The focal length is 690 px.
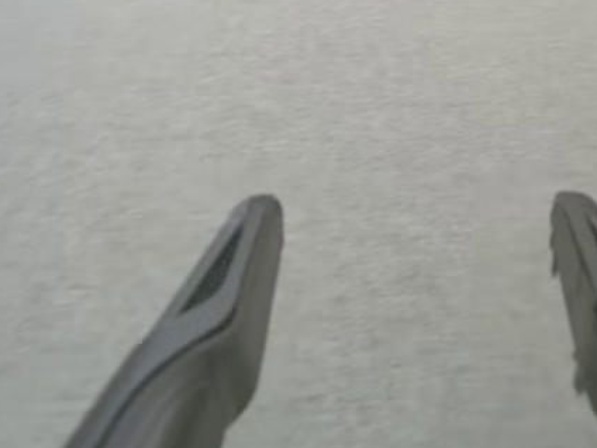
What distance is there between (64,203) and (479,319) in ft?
0.418

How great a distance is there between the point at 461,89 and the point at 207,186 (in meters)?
0.104

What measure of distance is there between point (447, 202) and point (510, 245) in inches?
0.97

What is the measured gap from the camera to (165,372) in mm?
77

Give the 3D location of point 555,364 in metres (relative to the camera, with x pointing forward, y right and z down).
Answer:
(0.164, 0.062, 0.034)

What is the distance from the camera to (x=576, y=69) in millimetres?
264

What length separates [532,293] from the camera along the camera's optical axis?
7.04 inches

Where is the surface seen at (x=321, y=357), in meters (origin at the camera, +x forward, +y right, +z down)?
(0.171, 0.006, 0.032)

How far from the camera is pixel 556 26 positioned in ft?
0.980

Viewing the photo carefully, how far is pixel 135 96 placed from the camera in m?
0.265

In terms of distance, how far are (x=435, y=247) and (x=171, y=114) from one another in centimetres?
11.2

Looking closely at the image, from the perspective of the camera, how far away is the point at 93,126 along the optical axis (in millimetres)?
250

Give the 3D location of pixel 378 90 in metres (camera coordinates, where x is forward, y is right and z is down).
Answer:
(0.257, 0.030, -0.050)

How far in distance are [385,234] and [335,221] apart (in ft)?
0.051

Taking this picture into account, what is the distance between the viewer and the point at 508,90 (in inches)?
9.92

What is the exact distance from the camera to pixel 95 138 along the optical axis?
0.800 feet

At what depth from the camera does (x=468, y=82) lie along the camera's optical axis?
0.259 metres
